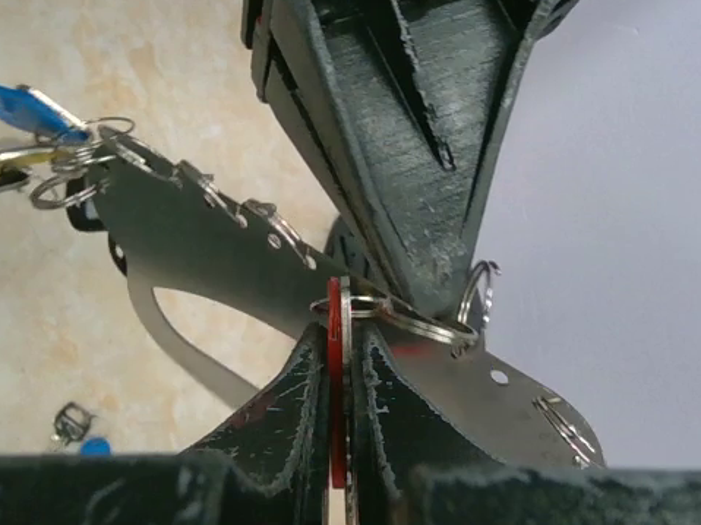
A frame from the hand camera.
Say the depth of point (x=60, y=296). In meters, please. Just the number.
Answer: 0.421
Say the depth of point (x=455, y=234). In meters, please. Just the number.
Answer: 0.146
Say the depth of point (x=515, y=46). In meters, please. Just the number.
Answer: 0.157
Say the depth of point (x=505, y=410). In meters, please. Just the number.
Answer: 0.142
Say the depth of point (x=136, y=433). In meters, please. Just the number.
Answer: 0.452
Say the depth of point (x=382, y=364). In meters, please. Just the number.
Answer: 0.110
